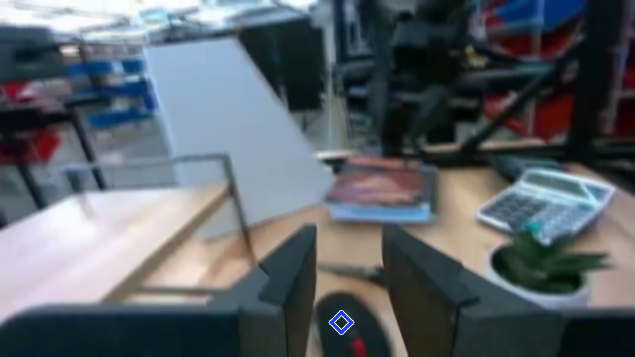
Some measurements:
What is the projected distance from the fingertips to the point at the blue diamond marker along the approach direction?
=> around 132 mm
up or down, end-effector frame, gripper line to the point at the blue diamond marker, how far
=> down by 162 mm
